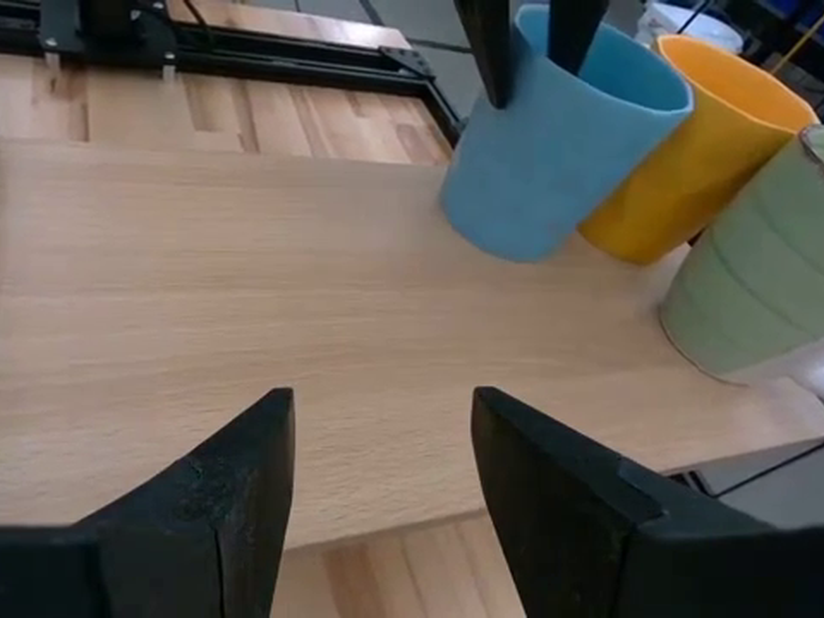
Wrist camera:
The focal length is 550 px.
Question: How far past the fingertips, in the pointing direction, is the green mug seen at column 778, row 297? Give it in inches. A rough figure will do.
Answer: Roughly 5in.

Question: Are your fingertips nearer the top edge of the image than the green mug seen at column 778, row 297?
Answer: No.

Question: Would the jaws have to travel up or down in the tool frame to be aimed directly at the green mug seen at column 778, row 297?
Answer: You'd move down.

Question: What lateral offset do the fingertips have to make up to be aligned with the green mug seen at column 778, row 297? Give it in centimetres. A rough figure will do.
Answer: Something like 18cm to the right.

